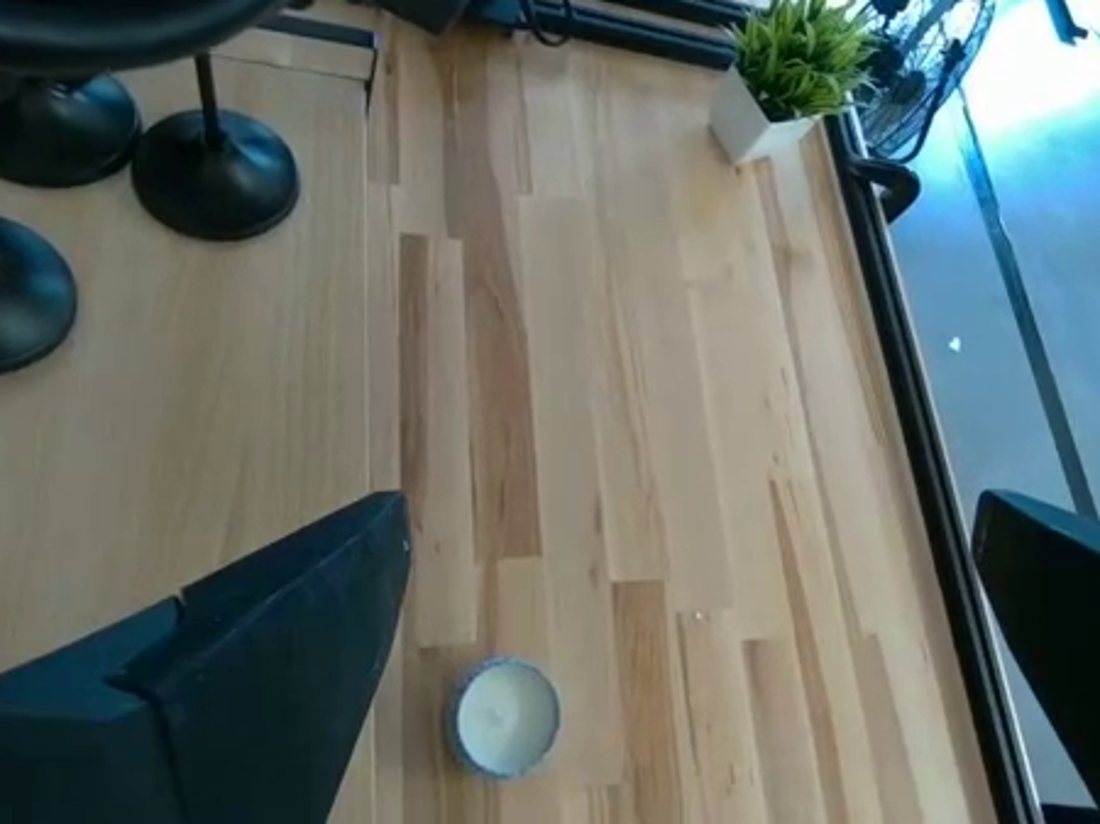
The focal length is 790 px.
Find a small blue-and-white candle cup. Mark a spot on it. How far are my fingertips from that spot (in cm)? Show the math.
Where the fingertips would meet: at (710, 518), depth ≈ 10.9 cm
Small blue-and-white candle cup: at (502, 717), depth ≈ 43.8 cm
Forward = object depth − fingertip depth = 43.8 − 10.9 = 32.9 cm
Right of the fingertips ≈ -8.4 cm
Down from the fingertips ≈ 16.7 cm
Total distance = √(forward² + right² + down²) = √(32.9² + (-8.4)² + 16.7²) = 37.8 cm
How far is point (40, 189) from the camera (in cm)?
33.3
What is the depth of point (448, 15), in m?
0.232
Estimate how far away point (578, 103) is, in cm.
67.1
